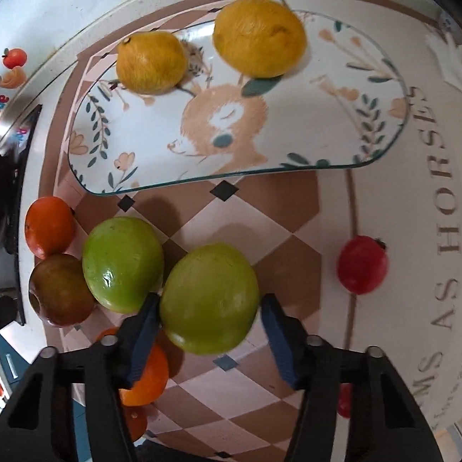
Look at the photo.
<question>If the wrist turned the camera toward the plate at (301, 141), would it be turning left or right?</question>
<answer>right</answer>
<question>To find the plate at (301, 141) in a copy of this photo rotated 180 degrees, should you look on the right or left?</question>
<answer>left</answer>
